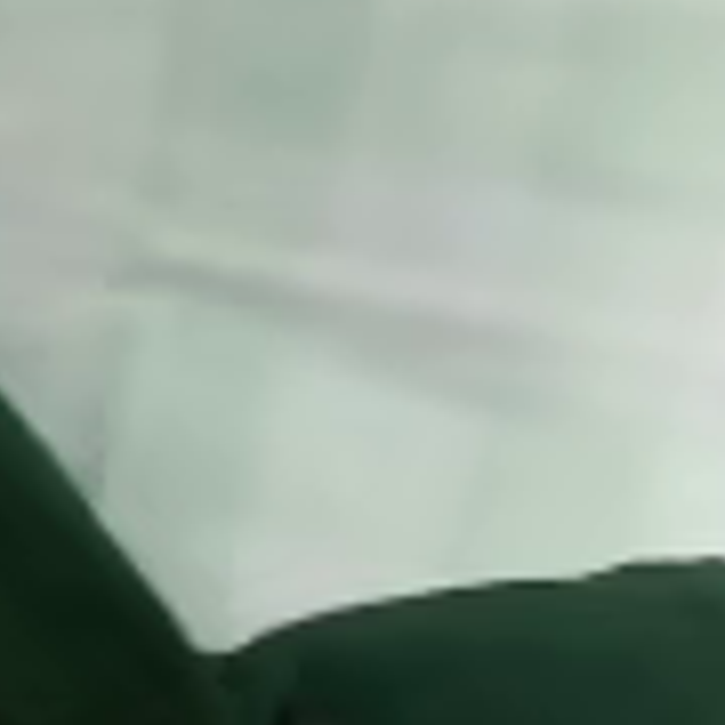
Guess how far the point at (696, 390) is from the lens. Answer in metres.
~0.361 metres
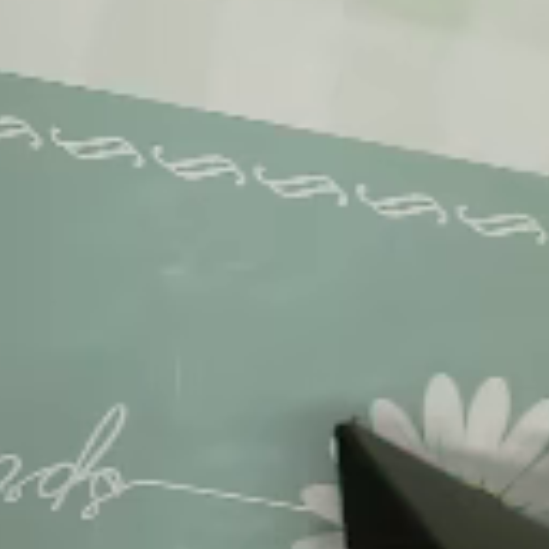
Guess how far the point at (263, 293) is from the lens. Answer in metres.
~0.350 metres
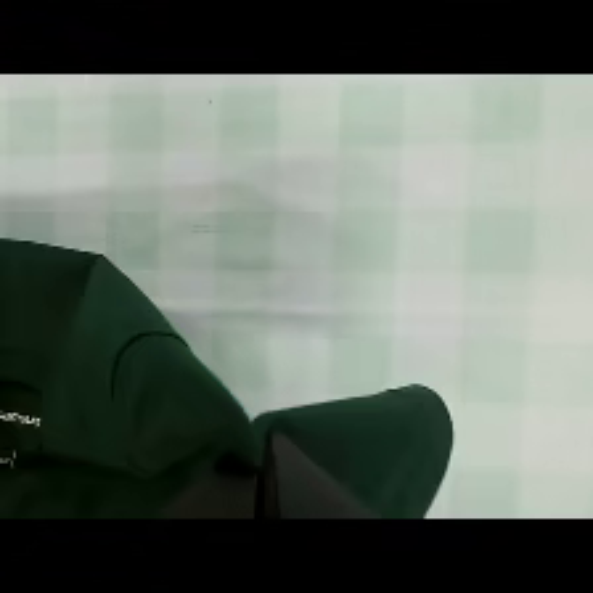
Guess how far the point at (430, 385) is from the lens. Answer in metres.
~0.378 metres
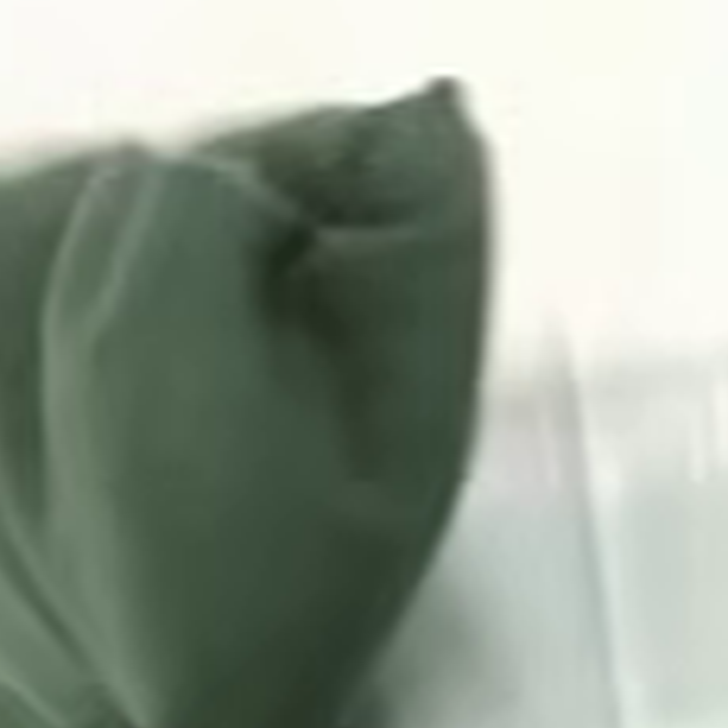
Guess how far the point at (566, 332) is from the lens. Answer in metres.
~0.285 metres
